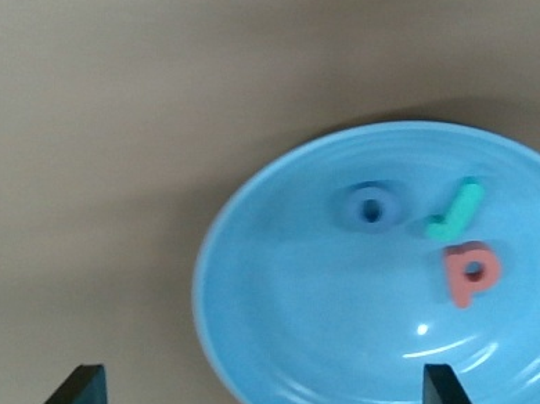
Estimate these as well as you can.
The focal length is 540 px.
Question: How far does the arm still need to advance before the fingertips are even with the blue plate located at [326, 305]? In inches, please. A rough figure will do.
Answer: 4 in more.

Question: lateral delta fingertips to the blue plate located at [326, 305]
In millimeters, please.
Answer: It's 23 mm right.

